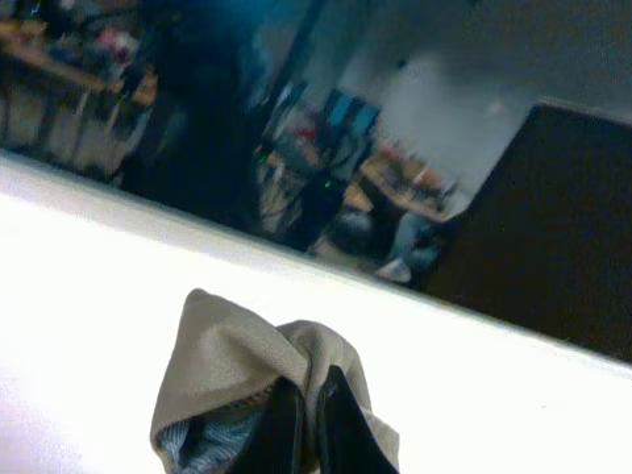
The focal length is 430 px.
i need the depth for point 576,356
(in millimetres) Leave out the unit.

482

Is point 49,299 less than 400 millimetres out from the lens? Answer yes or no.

yes

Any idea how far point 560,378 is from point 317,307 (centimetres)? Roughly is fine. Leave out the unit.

33

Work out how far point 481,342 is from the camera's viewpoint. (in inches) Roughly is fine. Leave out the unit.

17

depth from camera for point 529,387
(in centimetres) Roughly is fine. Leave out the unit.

49

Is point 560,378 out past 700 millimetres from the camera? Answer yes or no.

no

